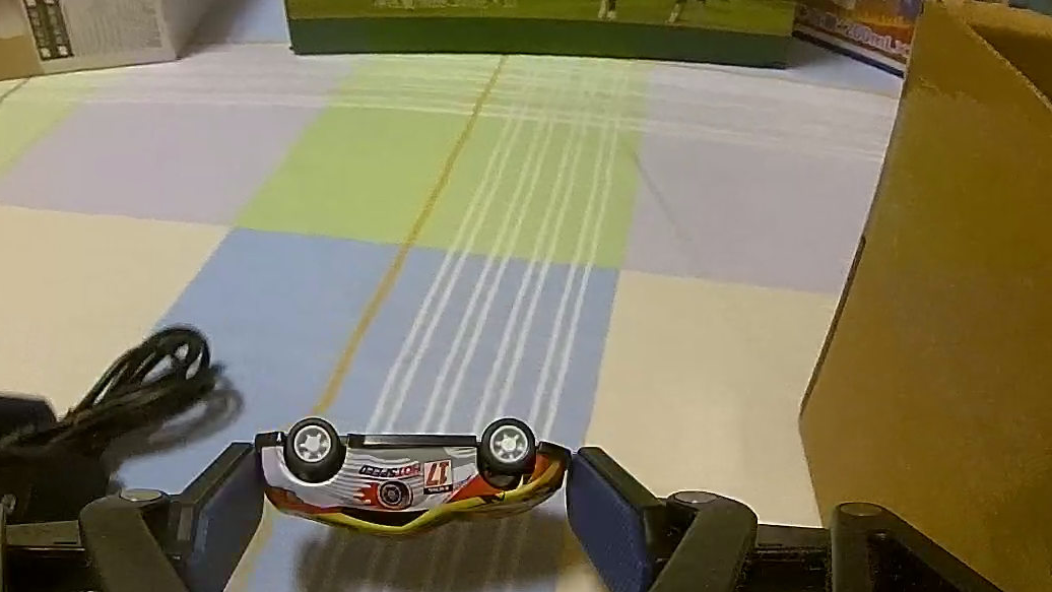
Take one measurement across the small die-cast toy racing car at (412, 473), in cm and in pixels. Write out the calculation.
Actual size ≈ 1.8 cm
Opposite edges: (412, 532), (413, 434)
Apparent size = √((413 - 412)² + (532 - 434)²) = 98 px
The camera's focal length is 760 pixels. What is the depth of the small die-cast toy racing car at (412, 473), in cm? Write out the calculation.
Distance = focal length · actual size / apparent size = 760 · 1.8 / 98 = 14.0 cm
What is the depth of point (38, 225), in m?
0.297
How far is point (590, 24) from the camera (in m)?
0.363
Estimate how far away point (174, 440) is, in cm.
21.0
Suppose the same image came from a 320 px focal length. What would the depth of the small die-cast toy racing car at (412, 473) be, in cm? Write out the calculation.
Distance = focal length · actual size / apparent size = 320 · 1.8 / 98 = 5.9 cm
